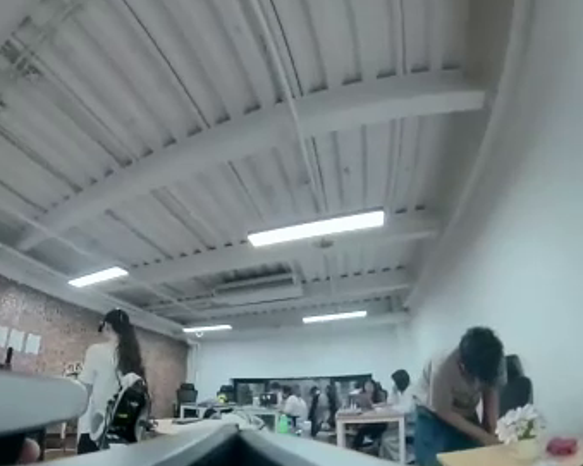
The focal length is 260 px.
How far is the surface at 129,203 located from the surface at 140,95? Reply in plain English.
Straight-line distance, the surface at 129,203 to the surface at 140,95: 1.27 meters.
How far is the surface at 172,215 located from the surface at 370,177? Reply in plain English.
Straight-line distance, the surface at 172,215 to the surface at 370,177: 2.11 meters.
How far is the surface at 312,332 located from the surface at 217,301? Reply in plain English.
Straight-line distance, the surface at 312,332 to the surface at 217,301: 1.93 meters.
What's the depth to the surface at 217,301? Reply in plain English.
The scene depth at the surface at 217,301 is 4.17 meters.
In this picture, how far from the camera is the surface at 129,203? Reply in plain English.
The surface at 129,203 sits 2.48 meters from the camera.
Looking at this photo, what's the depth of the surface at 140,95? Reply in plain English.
Along the camera's viewing axis, the surface at 140,95 is 1.63 meters out.
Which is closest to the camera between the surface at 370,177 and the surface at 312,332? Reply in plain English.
Depth-wise, of the surface at 370,177 and the surface at 312,332, the nearer is the surface at 370,177.
